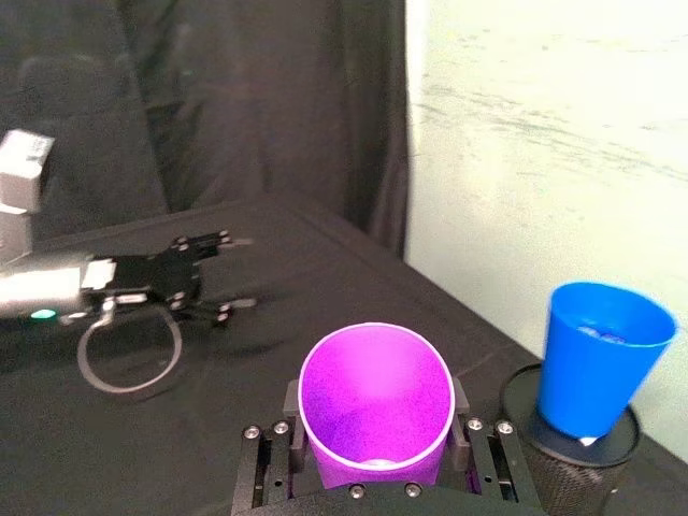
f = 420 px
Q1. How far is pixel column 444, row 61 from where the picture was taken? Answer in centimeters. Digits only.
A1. 82.7

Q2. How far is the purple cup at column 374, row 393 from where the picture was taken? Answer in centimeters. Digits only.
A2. 17.2

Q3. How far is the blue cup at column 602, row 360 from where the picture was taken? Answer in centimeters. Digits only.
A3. 22.0

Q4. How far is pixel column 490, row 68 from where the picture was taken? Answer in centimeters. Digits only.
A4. 73.2

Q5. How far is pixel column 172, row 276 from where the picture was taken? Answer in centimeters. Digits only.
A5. 39.0

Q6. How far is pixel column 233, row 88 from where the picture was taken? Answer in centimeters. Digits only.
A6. 76.3

